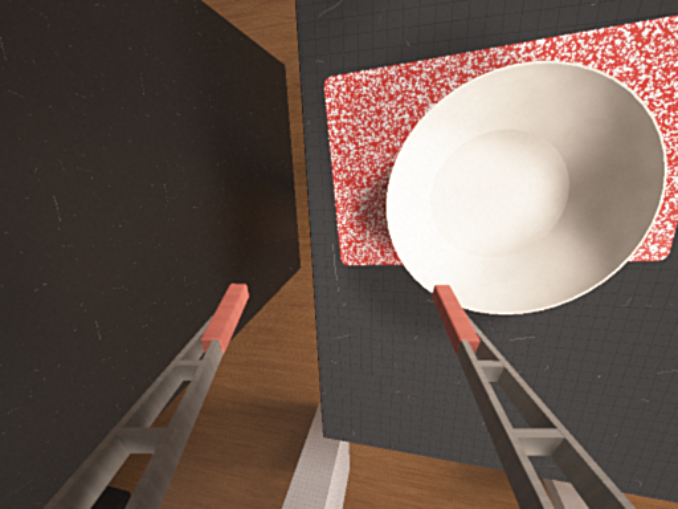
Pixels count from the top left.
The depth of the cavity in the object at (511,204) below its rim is 2 in.
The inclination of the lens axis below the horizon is 68°.
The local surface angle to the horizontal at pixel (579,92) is 53°.
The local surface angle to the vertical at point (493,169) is 90°.
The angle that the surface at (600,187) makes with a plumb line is 57°.
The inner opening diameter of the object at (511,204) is 8 in.
